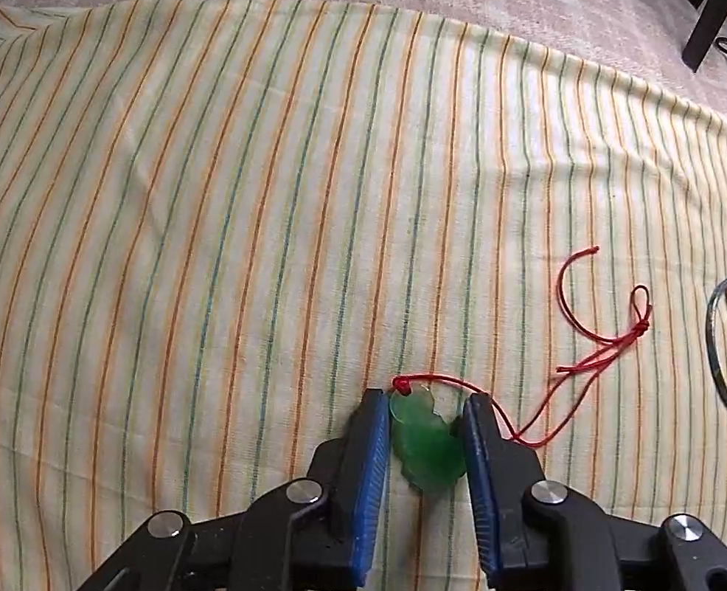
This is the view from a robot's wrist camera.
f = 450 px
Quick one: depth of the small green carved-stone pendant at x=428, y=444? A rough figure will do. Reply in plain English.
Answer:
Estimated at 12 centimeters.
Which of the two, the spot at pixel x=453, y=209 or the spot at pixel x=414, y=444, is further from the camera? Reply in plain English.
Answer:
It would be the spot at pixel x=453, y=209.
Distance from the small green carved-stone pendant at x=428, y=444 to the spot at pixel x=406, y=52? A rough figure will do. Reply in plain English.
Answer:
Just about 14 centimeters.
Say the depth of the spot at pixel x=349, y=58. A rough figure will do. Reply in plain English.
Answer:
Its depth is about 15 centimeters.
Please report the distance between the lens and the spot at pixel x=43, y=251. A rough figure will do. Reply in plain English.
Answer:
It's about 11 centimeters away.
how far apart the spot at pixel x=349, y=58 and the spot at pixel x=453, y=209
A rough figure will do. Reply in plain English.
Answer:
Around 7 centimeters.
